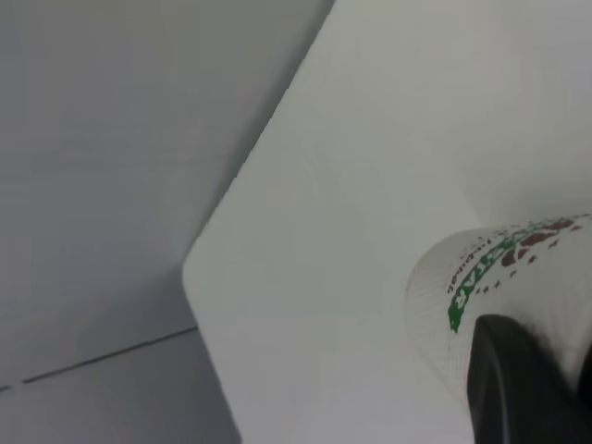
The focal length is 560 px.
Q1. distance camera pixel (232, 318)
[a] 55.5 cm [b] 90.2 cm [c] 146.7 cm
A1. [a]

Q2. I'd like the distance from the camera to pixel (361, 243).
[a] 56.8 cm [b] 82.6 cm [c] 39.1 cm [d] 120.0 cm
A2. [c]

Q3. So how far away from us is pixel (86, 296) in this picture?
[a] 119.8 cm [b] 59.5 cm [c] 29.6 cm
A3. [b]

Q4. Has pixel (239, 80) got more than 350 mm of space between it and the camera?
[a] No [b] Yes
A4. [b]

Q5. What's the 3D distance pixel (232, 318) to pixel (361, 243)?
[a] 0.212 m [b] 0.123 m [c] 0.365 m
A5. [a]

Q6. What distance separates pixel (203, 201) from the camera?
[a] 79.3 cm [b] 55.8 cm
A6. [b]

